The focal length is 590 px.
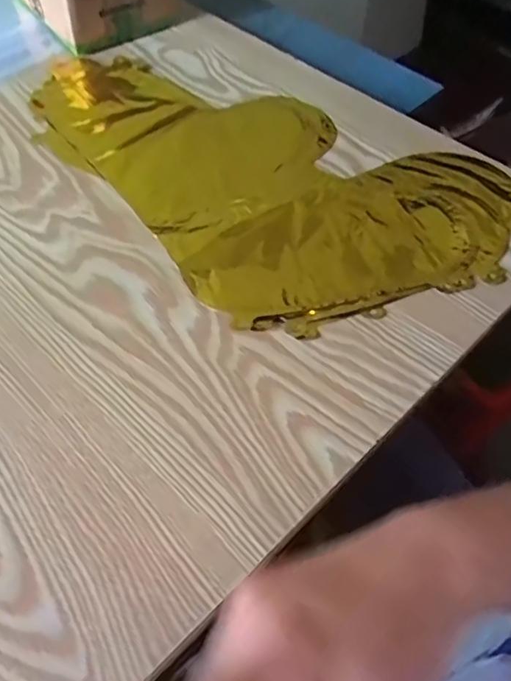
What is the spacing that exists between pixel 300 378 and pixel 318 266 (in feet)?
0.324

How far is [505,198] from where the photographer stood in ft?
1.635

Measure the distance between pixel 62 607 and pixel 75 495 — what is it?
0.061m

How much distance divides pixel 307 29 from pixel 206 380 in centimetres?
53.7

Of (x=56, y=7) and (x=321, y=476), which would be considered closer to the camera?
(x=321, y=476)

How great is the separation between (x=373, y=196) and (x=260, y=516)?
28.7 centimetres

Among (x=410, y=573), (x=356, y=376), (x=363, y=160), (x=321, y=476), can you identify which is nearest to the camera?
(x=410, y=573)

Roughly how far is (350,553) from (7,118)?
1.704ft

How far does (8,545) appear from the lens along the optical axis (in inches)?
12.81

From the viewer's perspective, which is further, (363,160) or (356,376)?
(363,160)

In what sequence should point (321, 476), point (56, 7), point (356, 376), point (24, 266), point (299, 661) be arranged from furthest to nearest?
1. point (56, 7)
2. point (24, 266)
3. point (356, 376)
4. point (321, 476)
5. point (299, 661)

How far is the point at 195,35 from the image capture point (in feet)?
2.187

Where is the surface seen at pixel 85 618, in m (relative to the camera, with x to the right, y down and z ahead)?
(-0.087, 0.143, 0.303)

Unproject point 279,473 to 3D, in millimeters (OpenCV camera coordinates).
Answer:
(14, 79, 352)

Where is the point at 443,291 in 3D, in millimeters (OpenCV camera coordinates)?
(139, -36, 440)

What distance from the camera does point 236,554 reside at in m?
0.324

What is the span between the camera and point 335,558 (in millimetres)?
235

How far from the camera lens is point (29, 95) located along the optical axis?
1.918 ft

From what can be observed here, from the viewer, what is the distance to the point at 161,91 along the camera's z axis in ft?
1.897

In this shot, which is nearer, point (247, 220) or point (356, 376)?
point (356, 376)

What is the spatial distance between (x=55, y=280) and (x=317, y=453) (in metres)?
0.235

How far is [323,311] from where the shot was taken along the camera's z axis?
424 millimetres

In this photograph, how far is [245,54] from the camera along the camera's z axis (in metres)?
0.630
